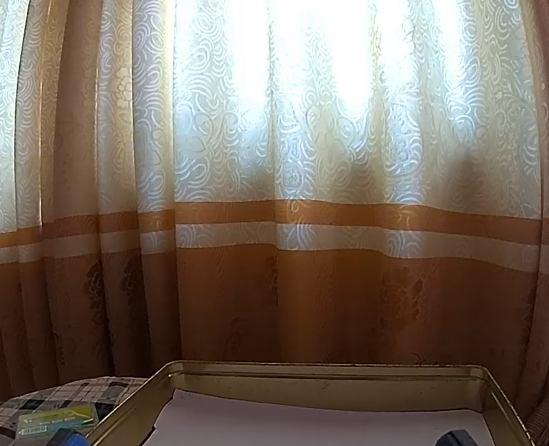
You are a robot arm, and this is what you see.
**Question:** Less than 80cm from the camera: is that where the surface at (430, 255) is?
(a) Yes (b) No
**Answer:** (a) Yes

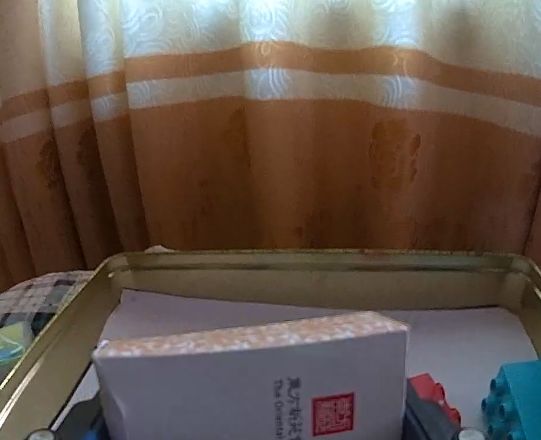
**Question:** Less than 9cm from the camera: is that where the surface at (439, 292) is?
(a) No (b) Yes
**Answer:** (a) No

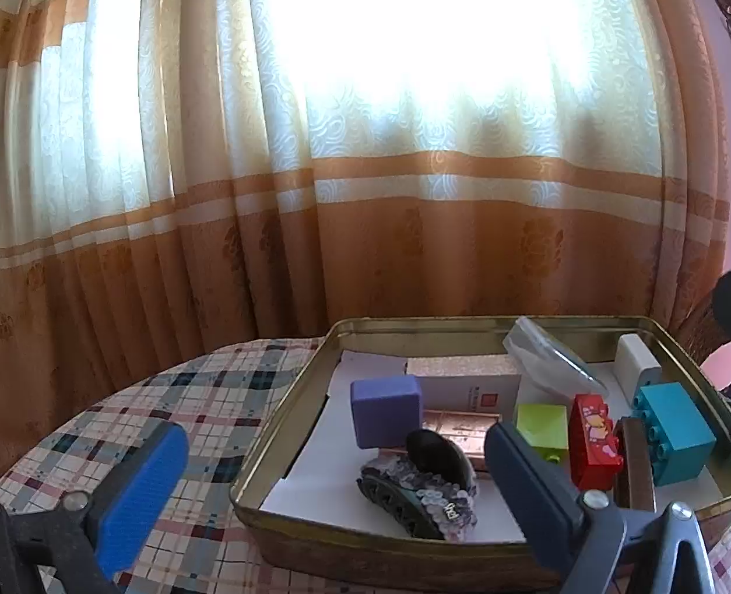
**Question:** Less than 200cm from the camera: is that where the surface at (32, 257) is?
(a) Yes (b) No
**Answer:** (a) Yes

